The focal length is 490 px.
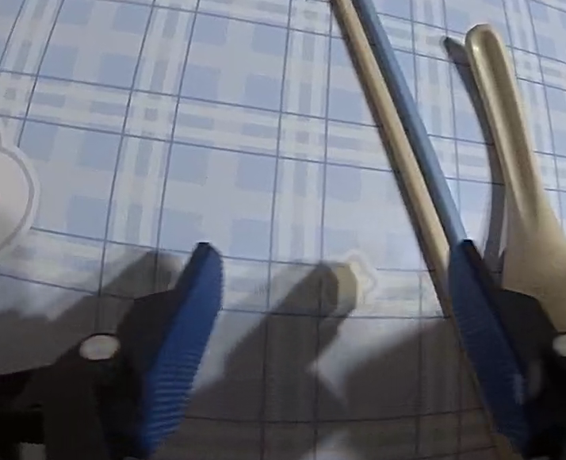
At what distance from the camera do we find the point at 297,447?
142 mm

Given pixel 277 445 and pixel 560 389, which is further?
pixel 277 445

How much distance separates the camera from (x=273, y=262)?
5.98 inches

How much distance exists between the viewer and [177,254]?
0.15 m

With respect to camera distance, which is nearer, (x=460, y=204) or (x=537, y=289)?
(x=537, y=289)

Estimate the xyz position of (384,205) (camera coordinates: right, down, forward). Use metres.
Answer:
(0.034, -0.008, 0.163)

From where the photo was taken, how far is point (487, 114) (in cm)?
17.8

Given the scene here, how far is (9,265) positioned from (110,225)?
0.04 m

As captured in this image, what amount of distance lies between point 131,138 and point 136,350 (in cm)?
8.8

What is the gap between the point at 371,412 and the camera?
149mm

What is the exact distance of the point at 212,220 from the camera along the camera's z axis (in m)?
0.15

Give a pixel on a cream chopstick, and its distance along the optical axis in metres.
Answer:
(384, 116), 0.168 metres

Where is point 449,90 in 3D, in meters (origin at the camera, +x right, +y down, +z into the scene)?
(0.065, -0.053, 0.178)

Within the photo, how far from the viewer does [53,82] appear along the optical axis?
0.15 m

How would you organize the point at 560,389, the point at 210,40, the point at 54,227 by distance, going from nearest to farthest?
1. the point at 560,389
2. the point at 54,227
3. the point at 210,40

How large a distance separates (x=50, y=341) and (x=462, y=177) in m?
0.15

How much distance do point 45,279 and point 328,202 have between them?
0.09 metres

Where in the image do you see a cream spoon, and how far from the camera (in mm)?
(526, 226), 160 mm

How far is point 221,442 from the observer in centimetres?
13.9
